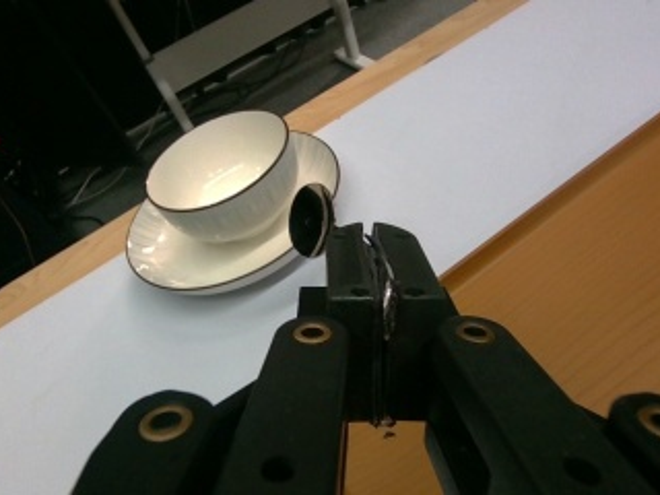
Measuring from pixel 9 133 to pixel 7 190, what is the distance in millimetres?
579

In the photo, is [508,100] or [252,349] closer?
[252,349]

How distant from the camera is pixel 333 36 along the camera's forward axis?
2.12 meters

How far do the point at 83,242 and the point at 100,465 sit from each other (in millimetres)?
487

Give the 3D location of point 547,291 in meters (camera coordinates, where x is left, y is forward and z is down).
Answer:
(-0.124, 0.255, 0.025)

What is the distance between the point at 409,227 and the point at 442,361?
25.7 centimetres

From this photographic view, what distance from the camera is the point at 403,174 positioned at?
36.5cm

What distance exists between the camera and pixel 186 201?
0.35 m

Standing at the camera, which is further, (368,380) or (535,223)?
(535,223)

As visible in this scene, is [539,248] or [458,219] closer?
[539,248]

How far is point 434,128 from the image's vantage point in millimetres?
393

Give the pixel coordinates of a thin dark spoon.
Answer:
(310, 219)

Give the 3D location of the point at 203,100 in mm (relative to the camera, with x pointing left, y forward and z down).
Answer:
(585, 2059, -681)

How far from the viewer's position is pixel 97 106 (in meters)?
1.46

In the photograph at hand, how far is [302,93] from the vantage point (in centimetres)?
182.8

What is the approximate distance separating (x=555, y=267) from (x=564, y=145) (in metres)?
0.12

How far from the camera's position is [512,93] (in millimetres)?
394

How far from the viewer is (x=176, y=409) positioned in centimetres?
6.0
